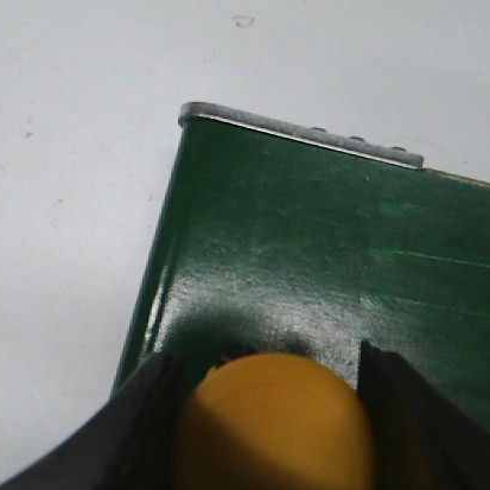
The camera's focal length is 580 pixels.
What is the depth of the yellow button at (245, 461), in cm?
10.8
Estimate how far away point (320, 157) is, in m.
0.189
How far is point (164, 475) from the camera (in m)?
0.104
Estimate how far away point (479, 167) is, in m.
0.267
